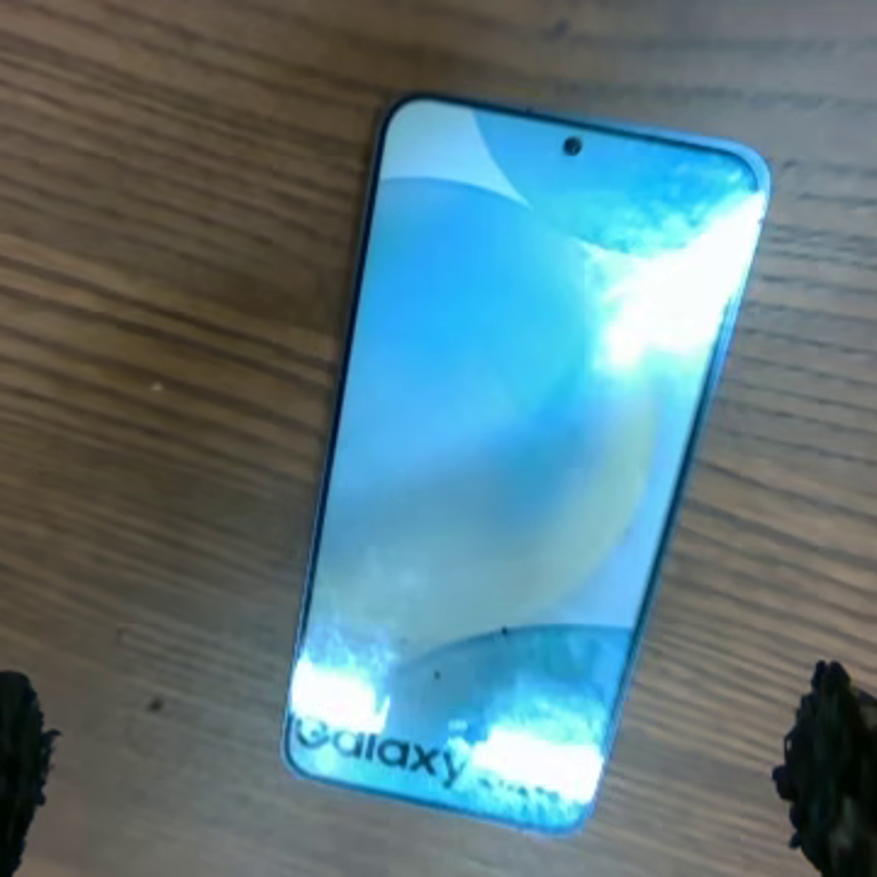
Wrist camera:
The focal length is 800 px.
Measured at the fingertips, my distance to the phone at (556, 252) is 4in.
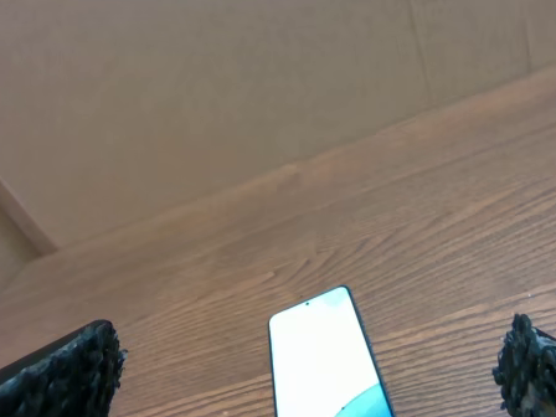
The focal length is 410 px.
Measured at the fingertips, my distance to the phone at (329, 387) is 8in.
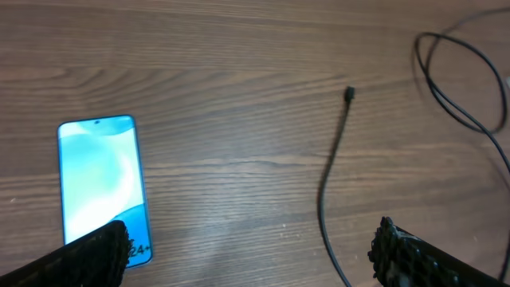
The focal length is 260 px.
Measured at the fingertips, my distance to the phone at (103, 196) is 9in.
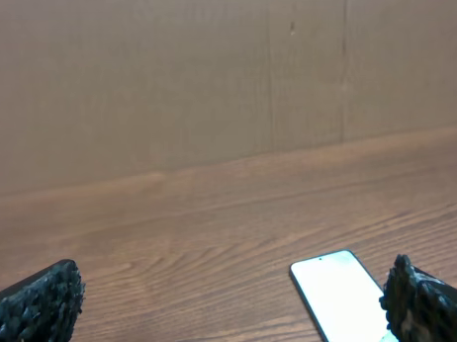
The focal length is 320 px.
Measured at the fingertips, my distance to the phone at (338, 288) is 10in.
